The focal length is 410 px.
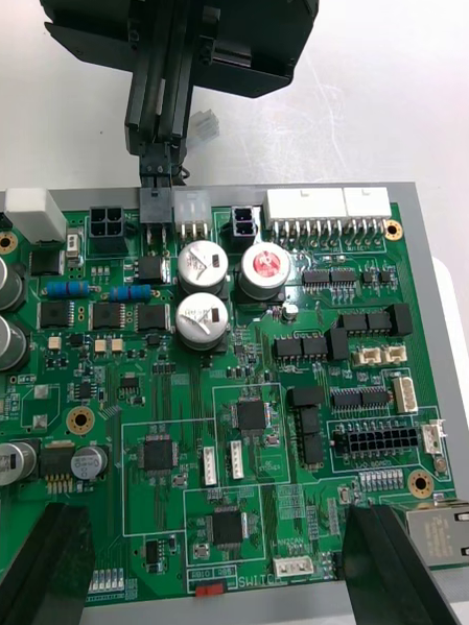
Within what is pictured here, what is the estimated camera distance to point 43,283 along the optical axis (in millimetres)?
152

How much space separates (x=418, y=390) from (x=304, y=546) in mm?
69

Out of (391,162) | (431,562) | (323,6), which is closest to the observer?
(431,562)

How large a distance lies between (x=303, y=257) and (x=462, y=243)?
26.1cm

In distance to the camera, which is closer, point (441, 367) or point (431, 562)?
point (431, 562)

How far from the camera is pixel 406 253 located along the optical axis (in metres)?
0.172

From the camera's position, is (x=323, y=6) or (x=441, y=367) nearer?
(x=441, y=367)

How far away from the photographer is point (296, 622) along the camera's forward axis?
26.6 centimetres

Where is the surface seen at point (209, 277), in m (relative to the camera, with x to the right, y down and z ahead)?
(-0.009, -0.012, 0.142)

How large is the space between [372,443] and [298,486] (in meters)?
0.029

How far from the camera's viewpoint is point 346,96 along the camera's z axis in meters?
0.392

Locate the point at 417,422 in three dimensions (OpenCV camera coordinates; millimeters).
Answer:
(67, 40, 151)

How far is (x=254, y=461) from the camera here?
142 mm

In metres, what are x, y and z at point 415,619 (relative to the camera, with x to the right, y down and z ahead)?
(0.033, 0.057, 0.075)

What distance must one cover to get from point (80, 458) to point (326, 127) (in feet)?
1.172

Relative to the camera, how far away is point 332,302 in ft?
0.531

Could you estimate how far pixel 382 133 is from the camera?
384mm

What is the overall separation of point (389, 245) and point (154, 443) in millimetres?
121

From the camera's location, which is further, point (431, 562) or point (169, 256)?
point (169, 256)

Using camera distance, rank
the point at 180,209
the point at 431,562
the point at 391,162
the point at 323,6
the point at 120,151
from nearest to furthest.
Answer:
the point at 431,562
the point at 180,209
the point at 120,151
the point at 391,162
the point at 323,6

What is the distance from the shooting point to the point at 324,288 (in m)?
0.163

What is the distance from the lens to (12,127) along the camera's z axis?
34.5cm

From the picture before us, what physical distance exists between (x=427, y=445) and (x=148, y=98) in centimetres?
16.5
